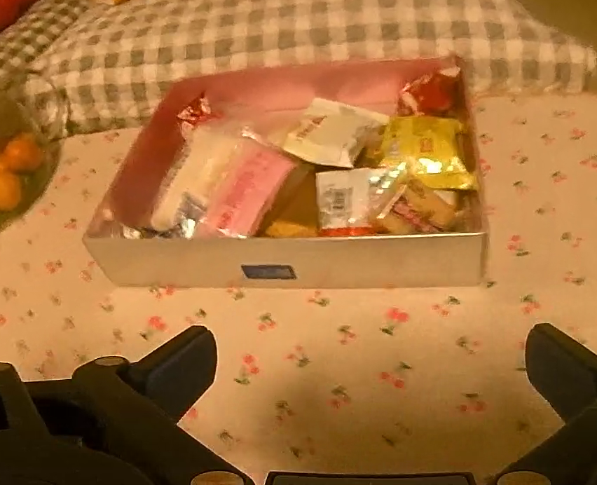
For this image, is the camera closer to the spot at pixel (342, 260) or not, when compared with the spot at pixel (164, 392)? Answer yes or no.
no
At which pixel can you see a pink pack, and how far away, in millimetres?
(248, 192), 339 mm
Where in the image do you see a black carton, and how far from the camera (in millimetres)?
not in this picture
Give the depth of the spot at pixel (332, 417) relative to the camera. (in millimetres) Leave out the unit.
263
